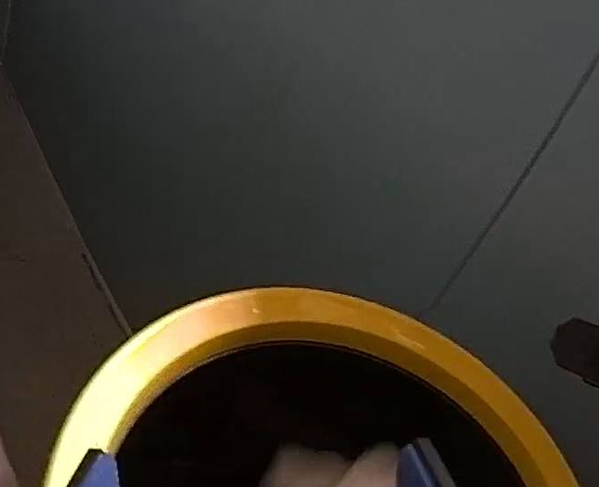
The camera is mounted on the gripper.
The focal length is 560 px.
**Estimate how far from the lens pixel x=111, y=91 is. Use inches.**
Approximately 34.2 in

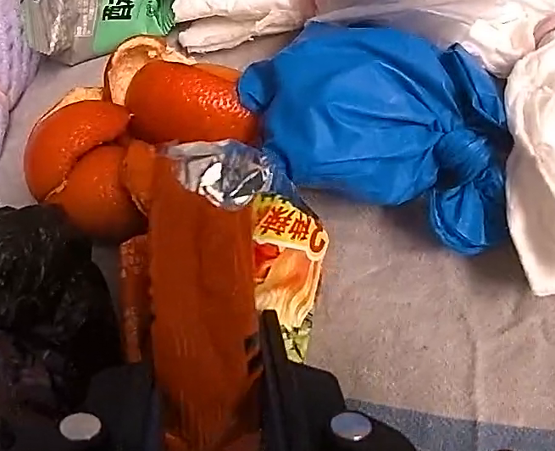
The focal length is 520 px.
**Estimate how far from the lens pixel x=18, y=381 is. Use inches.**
Approximately 4.7 in

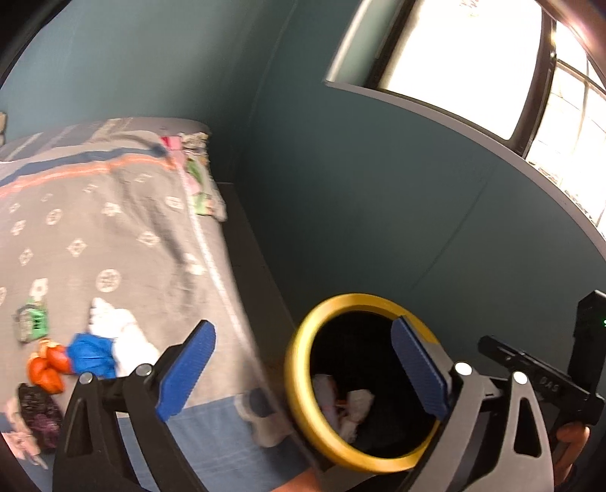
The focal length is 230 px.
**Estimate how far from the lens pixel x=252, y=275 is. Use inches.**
Approximately 42.4 in

